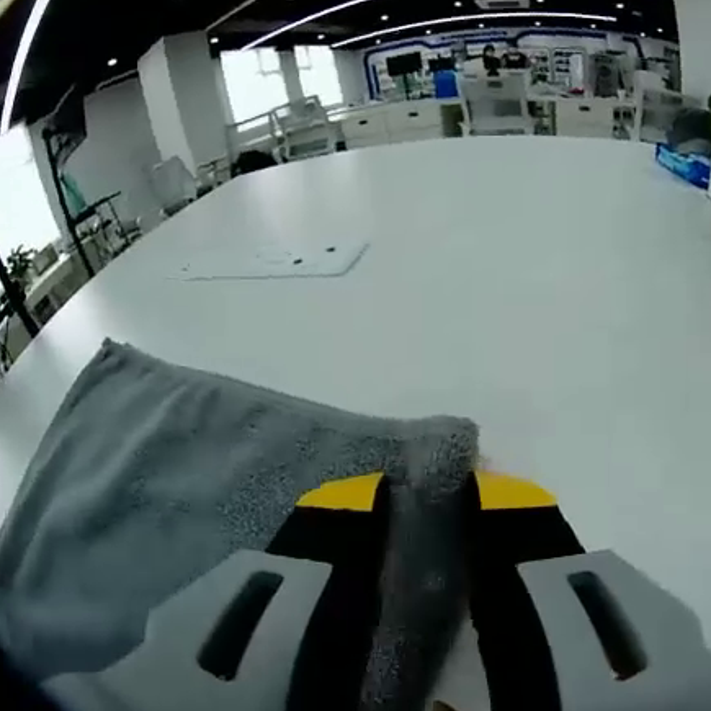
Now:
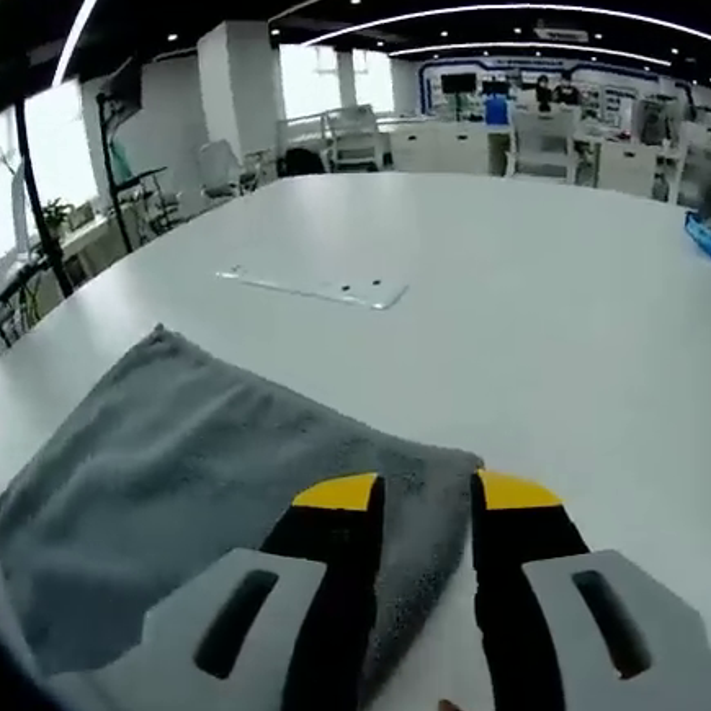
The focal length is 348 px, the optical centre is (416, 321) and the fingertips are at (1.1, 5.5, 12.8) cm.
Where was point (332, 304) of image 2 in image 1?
[287, 282]
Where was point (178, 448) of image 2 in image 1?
[126, 471]
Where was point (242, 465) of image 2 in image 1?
[188, 478]
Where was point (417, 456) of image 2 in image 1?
[393, 437]
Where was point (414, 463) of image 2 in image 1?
[390, 444]
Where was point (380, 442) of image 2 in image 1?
[346, 427]
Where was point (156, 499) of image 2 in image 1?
[107, 534]
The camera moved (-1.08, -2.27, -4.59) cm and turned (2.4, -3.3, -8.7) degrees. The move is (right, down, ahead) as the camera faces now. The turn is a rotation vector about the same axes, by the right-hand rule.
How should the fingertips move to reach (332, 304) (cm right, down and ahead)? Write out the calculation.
Same point in image 1: (287, 282)
Lens distortion: too large to triangulate
Depth by eye ≈ 35.0 cm
Right of the camera ≈ -8.6 cm
Down from the camera ≈ -1.7 cm
Offset = (right, down, depth) - fingertips = (-8.6, -1.7, 35.0) - (1.1, 5.5, 12.8) = (-9.7, -7.2, 22.2) cm
Between the fingers? no
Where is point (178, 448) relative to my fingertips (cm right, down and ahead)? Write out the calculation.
Same point in image 1: (126, 471)
Lens distortion: too large to triangulate
Depth by eye ≈ 19.8 cm
Right of the camera ≈ -17.4 cm
Down from the camera ≈ 9.4 cm
Offset = (right, down, depth) - fingertips = (-17.4, 9.4, 19.8) - (1.1, 5.5, 12.8) = (-18.5, 3.9, 7.0) cm
Between the fingers? no
